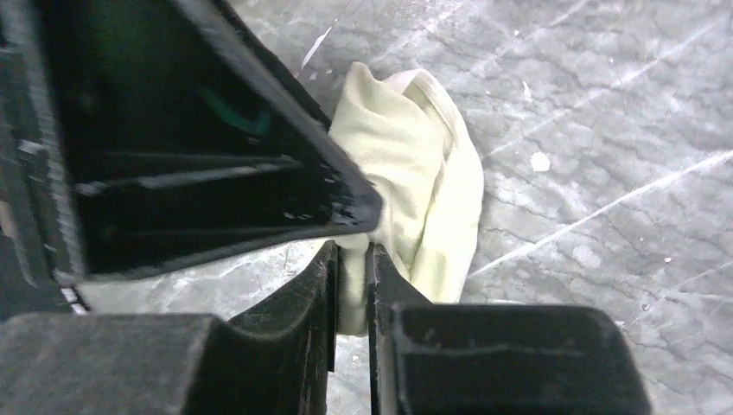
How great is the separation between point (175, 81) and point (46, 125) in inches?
0.95

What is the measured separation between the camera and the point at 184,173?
0.282 ft

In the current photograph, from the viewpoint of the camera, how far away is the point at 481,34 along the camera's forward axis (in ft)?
0.517

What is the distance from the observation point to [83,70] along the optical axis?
0.069 metres

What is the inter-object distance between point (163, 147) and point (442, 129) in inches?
4.09

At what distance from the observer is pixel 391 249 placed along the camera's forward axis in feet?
0.479

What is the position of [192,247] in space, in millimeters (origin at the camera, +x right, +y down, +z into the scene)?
(-46, 11, 94)

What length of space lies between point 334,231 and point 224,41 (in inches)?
2.36

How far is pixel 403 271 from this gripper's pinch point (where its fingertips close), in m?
0.019

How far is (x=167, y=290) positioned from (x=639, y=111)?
240mm

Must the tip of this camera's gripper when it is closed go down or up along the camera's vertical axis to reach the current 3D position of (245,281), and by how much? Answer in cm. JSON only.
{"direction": "down", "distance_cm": 2.0}

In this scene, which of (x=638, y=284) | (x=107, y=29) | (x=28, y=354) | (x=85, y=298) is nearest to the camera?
(x=28, y=354)

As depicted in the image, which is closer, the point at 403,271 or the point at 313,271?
the point at 313,271

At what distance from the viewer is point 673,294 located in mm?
130

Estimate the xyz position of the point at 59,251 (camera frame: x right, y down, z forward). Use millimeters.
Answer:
(-64, 9, 75)

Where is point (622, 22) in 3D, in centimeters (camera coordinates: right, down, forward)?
(9.4, -6.9, 14.0)

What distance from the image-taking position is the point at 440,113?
0.511 feet

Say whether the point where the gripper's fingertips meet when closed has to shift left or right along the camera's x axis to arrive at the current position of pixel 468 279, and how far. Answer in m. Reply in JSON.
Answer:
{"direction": "right", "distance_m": 0.045}

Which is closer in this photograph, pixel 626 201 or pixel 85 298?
pixel 626 201

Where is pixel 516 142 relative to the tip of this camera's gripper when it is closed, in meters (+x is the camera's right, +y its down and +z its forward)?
(0.063, -0.044, 0.002)

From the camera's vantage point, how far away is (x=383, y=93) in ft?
0.480

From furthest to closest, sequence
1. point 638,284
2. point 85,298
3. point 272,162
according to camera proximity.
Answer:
point 85,298
point 638,284
point 272,162

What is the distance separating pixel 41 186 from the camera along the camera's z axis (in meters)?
0.068

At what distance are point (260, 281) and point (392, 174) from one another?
9.3 cm

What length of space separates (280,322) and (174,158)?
0.148ft

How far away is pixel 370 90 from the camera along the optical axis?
0.480 feet

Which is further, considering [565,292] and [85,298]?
[85,298]
